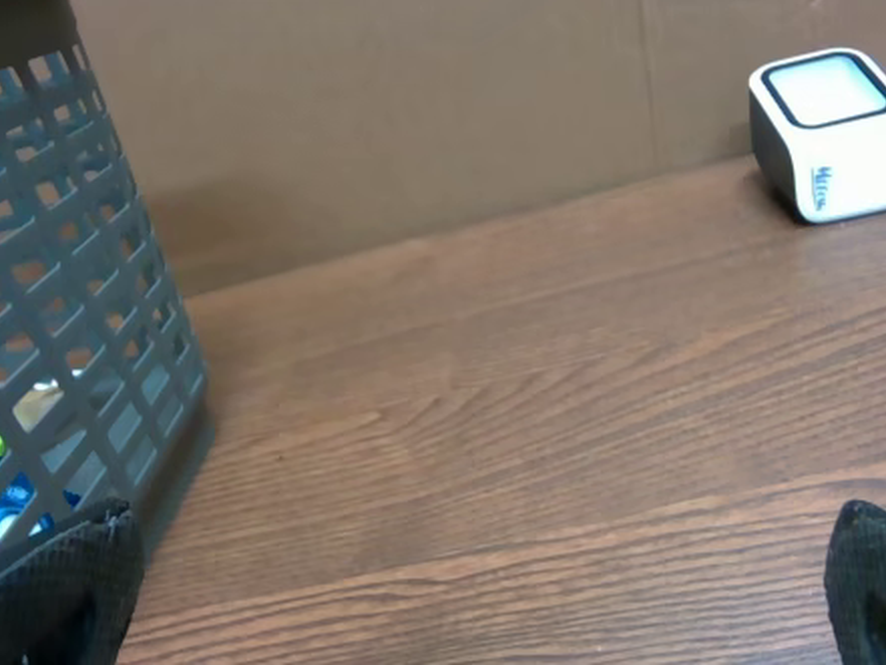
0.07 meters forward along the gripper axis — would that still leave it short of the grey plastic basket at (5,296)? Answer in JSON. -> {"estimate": true}
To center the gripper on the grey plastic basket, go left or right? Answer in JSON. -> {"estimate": "left"}
